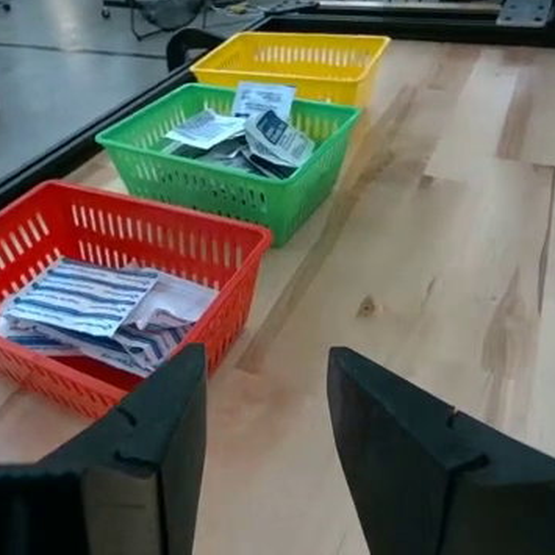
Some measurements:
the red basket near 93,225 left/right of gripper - Left
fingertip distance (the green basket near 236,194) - 217 mm
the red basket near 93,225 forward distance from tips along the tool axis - 199 mm
